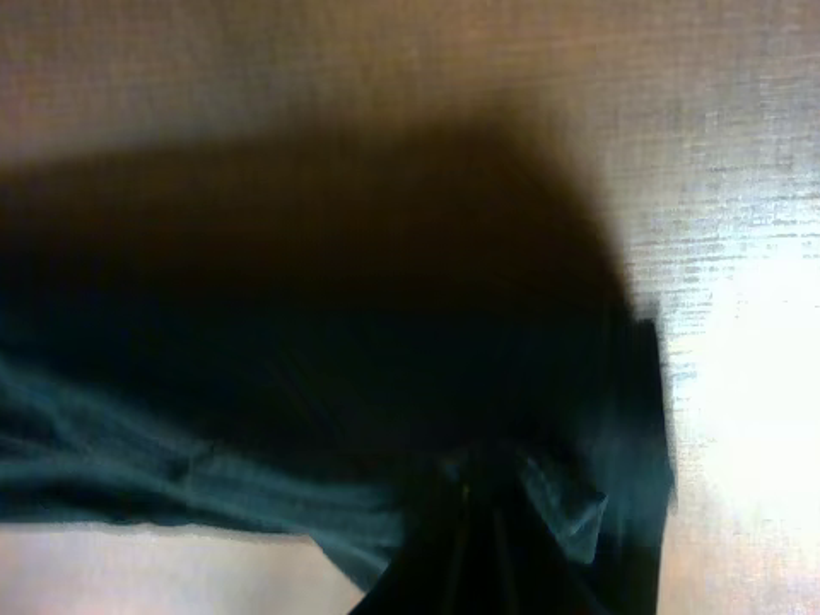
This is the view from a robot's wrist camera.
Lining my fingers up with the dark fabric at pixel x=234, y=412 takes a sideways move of 7.9cm to the left.
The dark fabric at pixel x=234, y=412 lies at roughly 17.5cm from the camera.
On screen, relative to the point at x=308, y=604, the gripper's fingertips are higher.
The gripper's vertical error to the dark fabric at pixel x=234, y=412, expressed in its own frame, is 3.2cm down.
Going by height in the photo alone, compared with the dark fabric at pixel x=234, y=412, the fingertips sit lower.
